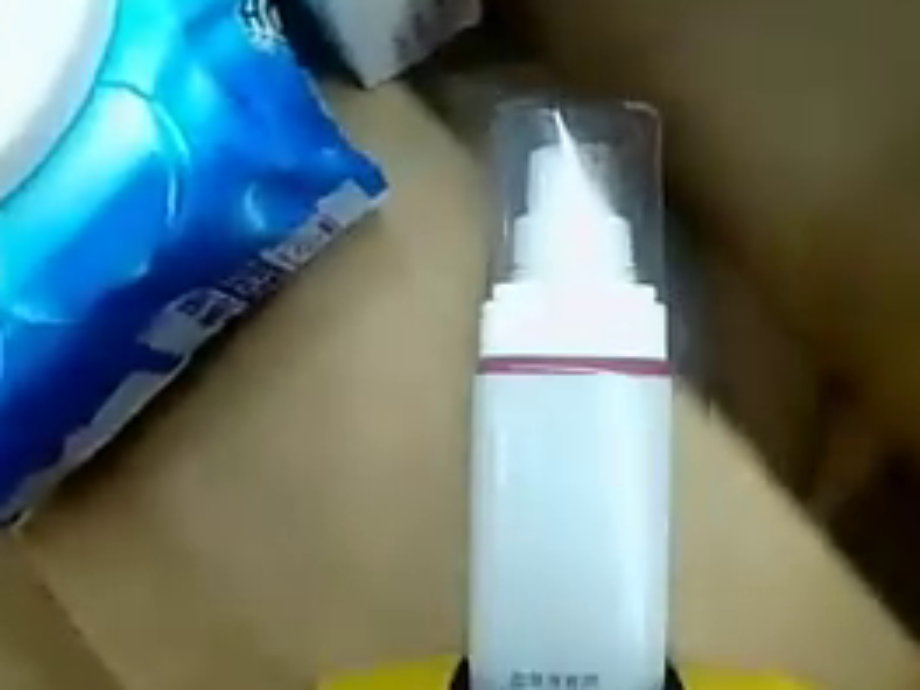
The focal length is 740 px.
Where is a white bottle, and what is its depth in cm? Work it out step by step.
Location: (575, 380)
Opposite edges: (475, 490), (668, 494)
Size in pixels = sqrt((668 - 475)**2 + (494 - 490)**2) = 193 px
Real size ~ 2.7 cm
Distance = focal length * real size / size in pixels = 740 * 2.7 / 193 = 10.4 cm
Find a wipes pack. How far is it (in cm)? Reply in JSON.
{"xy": [61, 152], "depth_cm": 7.7}
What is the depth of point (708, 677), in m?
0.10
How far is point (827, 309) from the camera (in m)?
0.11
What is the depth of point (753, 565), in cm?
12.2
